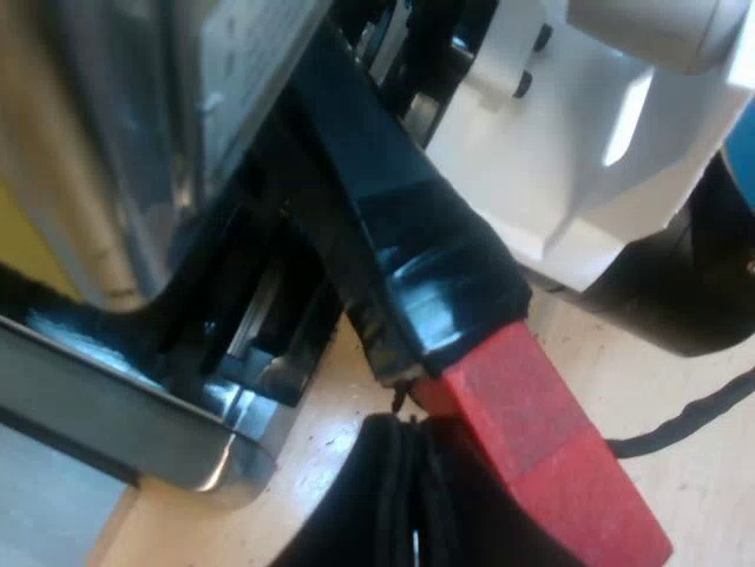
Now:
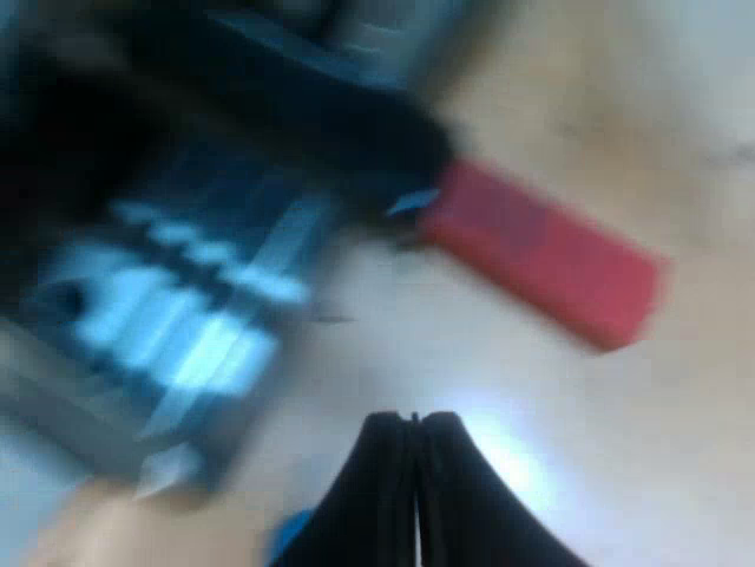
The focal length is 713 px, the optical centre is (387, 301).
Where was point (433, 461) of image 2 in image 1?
on the gripper
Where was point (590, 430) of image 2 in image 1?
[588, 371]
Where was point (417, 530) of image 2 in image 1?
on the gripper
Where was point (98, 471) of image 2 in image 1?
[129, 487]
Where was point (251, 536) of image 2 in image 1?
[282, 533]
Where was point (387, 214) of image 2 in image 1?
moved
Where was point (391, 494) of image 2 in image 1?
on the gripper
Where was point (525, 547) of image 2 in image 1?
on the gripper
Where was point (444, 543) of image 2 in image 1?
on the gripper
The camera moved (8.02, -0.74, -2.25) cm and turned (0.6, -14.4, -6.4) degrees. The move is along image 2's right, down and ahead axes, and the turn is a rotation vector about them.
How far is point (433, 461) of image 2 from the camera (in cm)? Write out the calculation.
Same point in image 1: it moves with the camera, so can't triangulate
Depth by eye ≈ 9.8 cm
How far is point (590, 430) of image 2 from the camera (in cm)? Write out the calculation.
Same point in image 1: (588, 371)
Lens distortion: small
Corrected for the turn = (588, 371) rotated by (-0.6, 14.4, 6.4) degrees = (790, 422)
Disparity in x = 790 - 590 = 200 px
Pixels from centre = 790 - 387 = 403 px
Depth = (focal length × move right - pixels from centre × move ahead) / disparity = (713 × 8.02 - 403 × (-2.25)) / 200 = (5718.26 - (-906.75)) / 200 = 6625.01 / 200 = 33.1 cm
